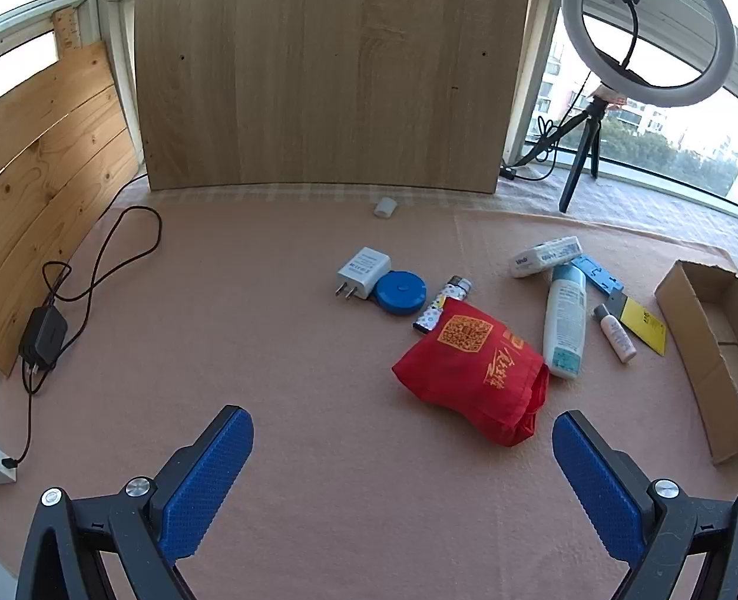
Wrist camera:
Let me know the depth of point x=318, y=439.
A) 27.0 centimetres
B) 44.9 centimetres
A
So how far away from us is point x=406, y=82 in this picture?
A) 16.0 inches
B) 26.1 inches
A
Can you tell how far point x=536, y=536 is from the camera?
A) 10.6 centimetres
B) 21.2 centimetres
B
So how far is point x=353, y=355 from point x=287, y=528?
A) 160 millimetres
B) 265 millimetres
A
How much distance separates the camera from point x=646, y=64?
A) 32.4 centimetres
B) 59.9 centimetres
A
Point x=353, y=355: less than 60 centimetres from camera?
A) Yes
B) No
A
